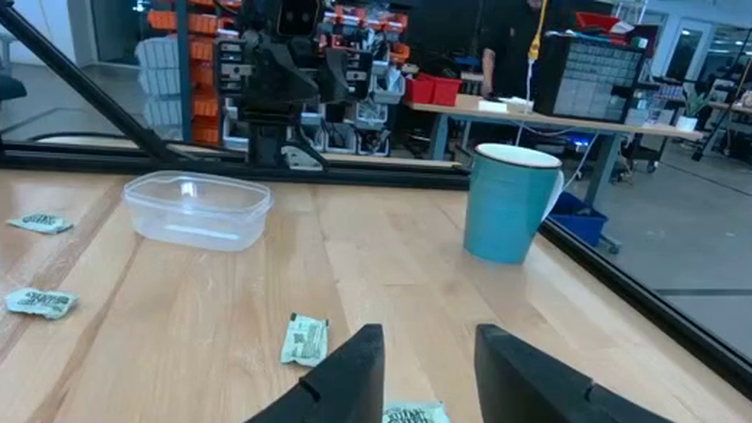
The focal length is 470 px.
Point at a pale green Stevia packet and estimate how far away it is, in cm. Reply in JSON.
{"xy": [48, 303], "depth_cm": 35.6}
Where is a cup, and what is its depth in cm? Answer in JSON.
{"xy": [516, 181], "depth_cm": 48.6}
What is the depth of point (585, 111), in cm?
243.3
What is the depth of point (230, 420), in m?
0.283
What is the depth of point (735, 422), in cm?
34.6
